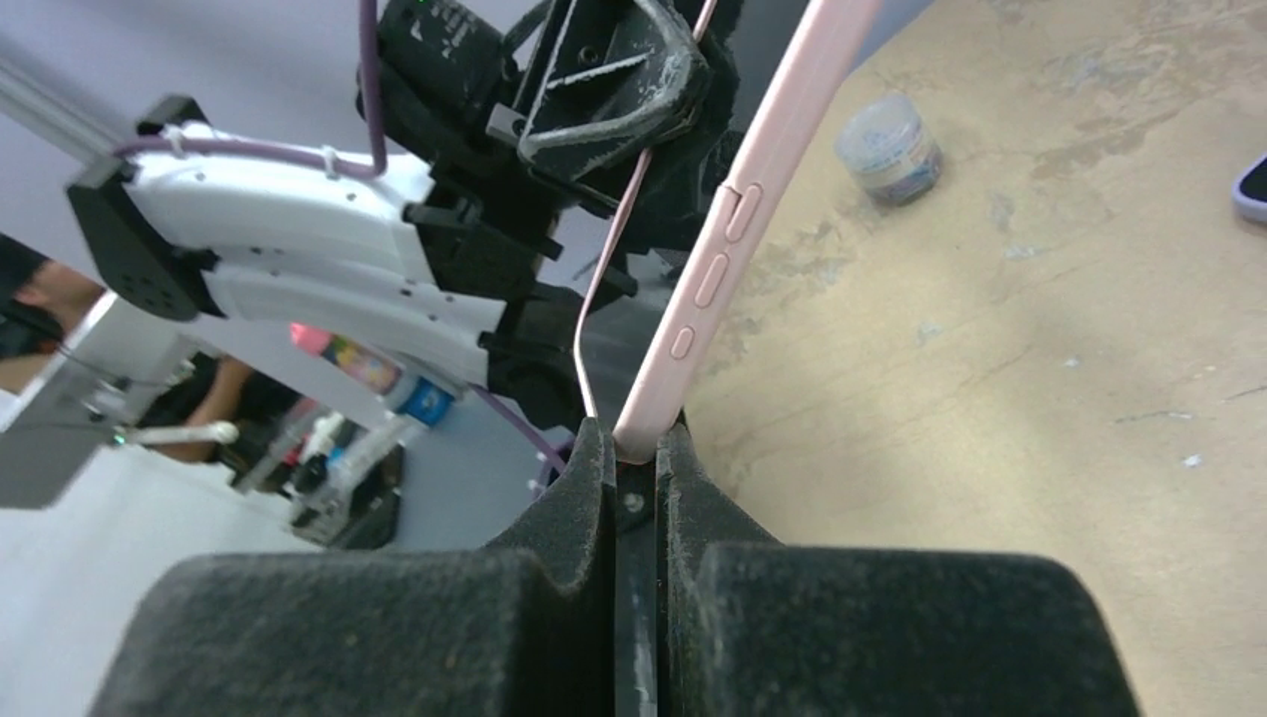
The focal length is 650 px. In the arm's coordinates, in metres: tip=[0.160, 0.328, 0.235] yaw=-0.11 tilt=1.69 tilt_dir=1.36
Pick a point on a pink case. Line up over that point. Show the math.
Pink case: at (762, 150)
Going straight down, the gripper lands at: (1002, 708)
Gap right in the image ≈ 0.058 m (as if seen from straight overhead; perspective puts the point's pixel left of the landing spot)
Gap up in the image ≈ 0.013 m
Image right, in the arm's axes = (cos(yaw), sin(yaw)) = (cos(-0.11), sin(-0.11)) = (0.994, -0.110)
Image up, in the arm's axes = (-sin(yaw), cos(yaw)) = (0.110, 0.994)
Move = gap right · image right + gap up · image up = 0.058 · (0.994, -0.110) + 0.013 · (0.110, 0.994) = (0.059, 0.007) m
Target = tip + move = (0.160, 0.328) + (0.059, 0.007) = (0.219, 0.335) m
Length of the move = √(0.059² + 0.007²) = 0.059 m
Lined up already (within 0.02 m)? 0.059 ≥ 0.02, so no
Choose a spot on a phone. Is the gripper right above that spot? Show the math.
Phone: at (816, 36)
Going straight down, the gripper lands at: (1002, 708)
Gap right in the image ≈ 0.075 m (as if seen from straight overhead; perspective puts the point's pixel left of the landing spot)
Gap up in the image ≈ 0.020 m
Image right, in the arm's axes = (cos(yaw), sin(yaw)) = (cos(-0.11), sin(-0.11)) = (0.994, -0.110)
Image up, in the arm's axes = (-sin(yaw), cos(yaw)) = (0.110, 0.994)
Move = gap right · image right + gap up · image up = 0.075 · (0.994, -0.110) + 0.020 · (0.110, 0.994) = (0.077, 0.012) m
Target = tip + move = (0.160, 0.328) + (0.077, 0.012) = (0.237, 0.340) m
Length of the move = √(0.077² + 0.012²) = 0.078 m
Lined up (within 0.02 m)? 0.078 ≥ 0.02, so no
